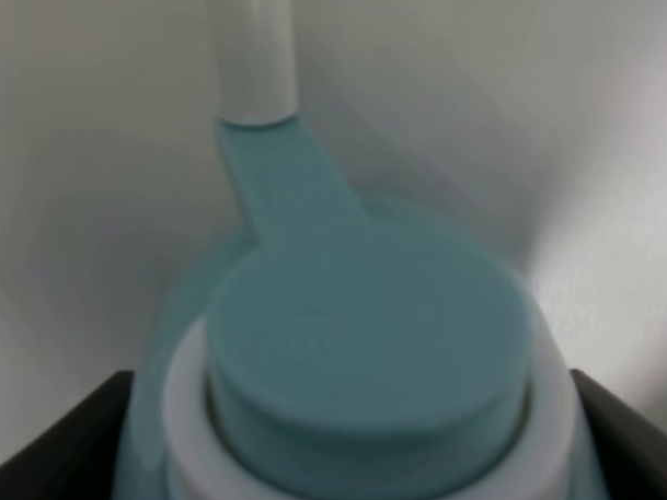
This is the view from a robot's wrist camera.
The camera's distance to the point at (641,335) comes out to 13.2 centimeters.
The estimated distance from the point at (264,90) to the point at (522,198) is 5.1 centimeters.
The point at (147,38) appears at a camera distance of 11.8 centimeters.
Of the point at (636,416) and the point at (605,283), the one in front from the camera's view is the point at (636,416).
